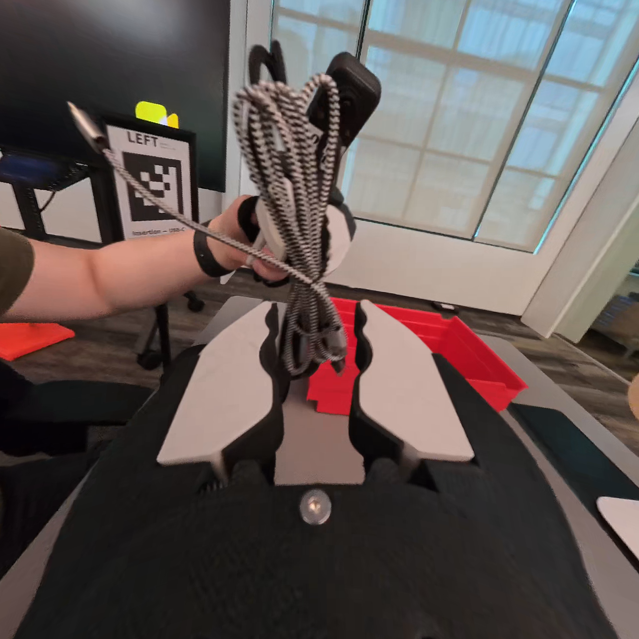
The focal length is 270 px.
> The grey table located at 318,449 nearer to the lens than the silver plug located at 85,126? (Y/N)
N.
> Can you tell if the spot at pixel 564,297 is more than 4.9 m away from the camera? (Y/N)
N.
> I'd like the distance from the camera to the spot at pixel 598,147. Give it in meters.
I'd say 2.423 m.
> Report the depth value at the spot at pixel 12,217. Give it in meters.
It's roughly 2.367 m from the lens.
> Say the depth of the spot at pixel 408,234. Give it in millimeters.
Roughly 2772 mm.
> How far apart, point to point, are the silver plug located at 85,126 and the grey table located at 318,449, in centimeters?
Close to 36.7 cm.
